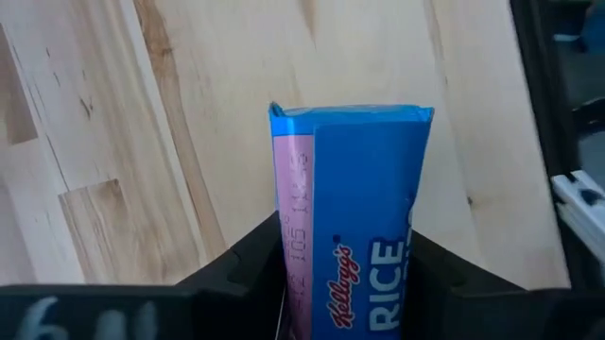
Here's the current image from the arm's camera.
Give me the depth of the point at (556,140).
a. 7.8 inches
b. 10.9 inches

a. 7.8 inches

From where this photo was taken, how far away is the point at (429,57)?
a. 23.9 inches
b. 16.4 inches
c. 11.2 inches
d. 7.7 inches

d. 7.7 inches

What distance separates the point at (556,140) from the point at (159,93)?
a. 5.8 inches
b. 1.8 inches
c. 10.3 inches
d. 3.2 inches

c. 10.3 inches

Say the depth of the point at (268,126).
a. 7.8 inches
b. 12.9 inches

a. 7.8 inches

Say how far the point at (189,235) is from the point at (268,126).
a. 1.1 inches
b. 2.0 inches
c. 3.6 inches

c. 3.6 inches

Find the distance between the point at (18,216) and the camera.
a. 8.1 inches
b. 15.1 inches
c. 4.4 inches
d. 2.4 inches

a. 8.1 inches

